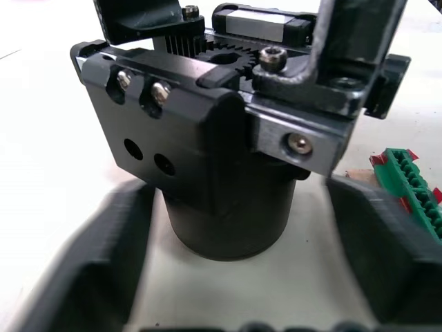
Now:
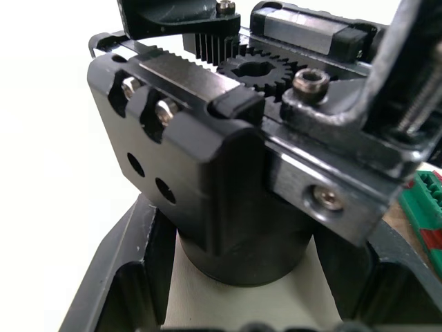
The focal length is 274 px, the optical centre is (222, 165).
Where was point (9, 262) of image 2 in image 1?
[26, 229]
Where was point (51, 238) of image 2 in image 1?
[61, 212]
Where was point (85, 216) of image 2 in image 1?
[91, 195]
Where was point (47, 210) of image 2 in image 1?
[60, 190]
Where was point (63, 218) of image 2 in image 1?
[72, 196]
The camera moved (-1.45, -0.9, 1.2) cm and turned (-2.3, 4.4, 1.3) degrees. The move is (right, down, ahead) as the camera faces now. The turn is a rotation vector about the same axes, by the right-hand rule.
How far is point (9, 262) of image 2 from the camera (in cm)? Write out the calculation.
In image 1: (26, 229)
Lens distortion: small
Corrected for the turn = (26, 229) rotated by (2.3, -4.4, -1.3) degrees = (-4, 226)
Parallax in y = 226 − 262 = -36 px
Pixels from centre = 226 − 165 = 61 px
Depth = (focal length × move down − pixels from centre × move ahead) / parallax = (274 × (-0.9) − 61 × 1.2) / (-36) = (-246.6 − 73.2) / (-36) = -319.8 / (-36) = 8.9 cm
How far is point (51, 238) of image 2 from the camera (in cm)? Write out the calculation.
In image 1: (61, 212)
Lens distortion: small
Corrected for the turn = (61, 212) rotated by (2.3, -4.4, -1.3) degrees = (34, 207)
Parallax in y = 207 − 238 = -31 px
Pixels from centre = 207 − 165 = 42 px
Depth = (focal length × move down − pixels from centre × move ahead) / parallax = (274 × (-0.9) − 42 × 1.2) / (-31) = (-246.6 − 50.4) / (-31) = -297 / (-31) = 9.6 cm
